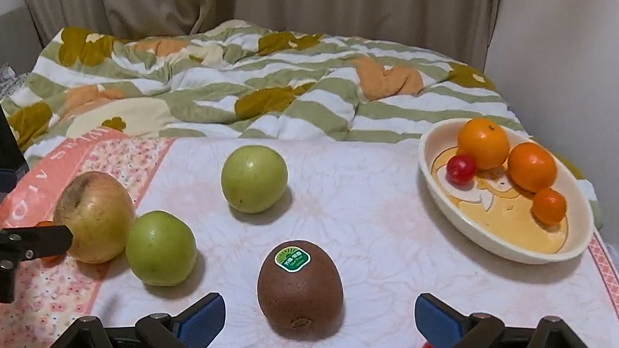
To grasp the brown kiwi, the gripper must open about 52 mm.
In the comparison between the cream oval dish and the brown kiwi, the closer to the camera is the brown kiwi.
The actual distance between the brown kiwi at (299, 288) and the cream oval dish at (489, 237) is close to 145 mm.
